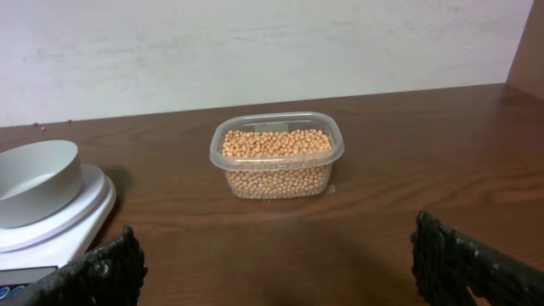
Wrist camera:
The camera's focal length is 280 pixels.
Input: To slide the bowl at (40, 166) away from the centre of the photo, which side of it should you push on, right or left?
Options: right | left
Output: right
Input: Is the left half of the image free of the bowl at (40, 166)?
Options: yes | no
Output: no
